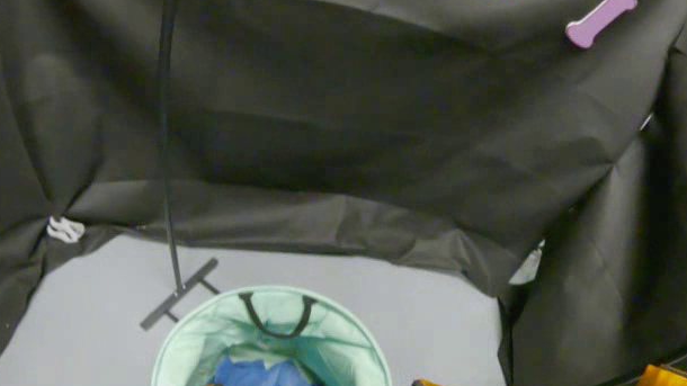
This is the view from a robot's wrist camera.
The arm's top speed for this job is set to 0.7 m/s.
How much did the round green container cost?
I can't tell its price from the photo.
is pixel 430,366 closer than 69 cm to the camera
No.
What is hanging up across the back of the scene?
Dark, wrinkled sheeting
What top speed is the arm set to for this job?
The arm's top speed is set to 0.7 m/s.
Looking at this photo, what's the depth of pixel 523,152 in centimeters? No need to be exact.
91
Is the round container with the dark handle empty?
No, it isn't.
